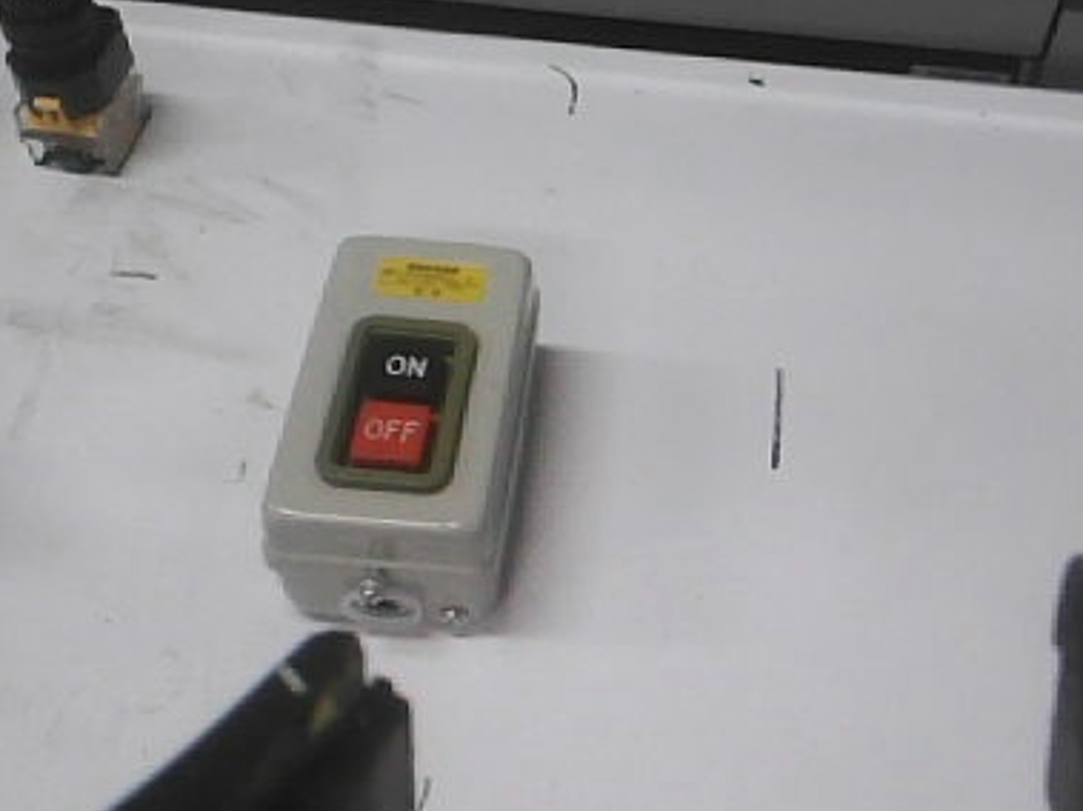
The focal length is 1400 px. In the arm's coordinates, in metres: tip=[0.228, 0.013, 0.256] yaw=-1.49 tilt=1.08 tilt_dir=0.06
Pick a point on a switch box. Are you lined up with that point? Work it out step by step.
Switch box: pixel (395, 469)
Spot straight below the gripper: below the image
Offset right in the image ≈ -0.072 m
Offset up in the image ≈ 0.151 m
Image right, in the arm's axes = (cos(yaw), sin(yaw)) = (cos(-1.49), sin(-1.49)) = (0.081, -0.997)
Image up, in the arm's axes = (-sin(yaw), cos(yaw)) = (0.997, 0.081)
Move = offset right × image right + offset up × image up = -0.072 × (0.081, -0.997) + 0.151 × (0.997, 0.081) = (0.145, 0.084) m
Goal = tip + move = (0.228, 0.013) + (0.145, 0.084) = (0.373, 0.097) m
Distance to move = √(0.145² + 0.084²) = 0.168 m
Lined up (within 0.02 m)? 0.168 ≥ 0.02, so no
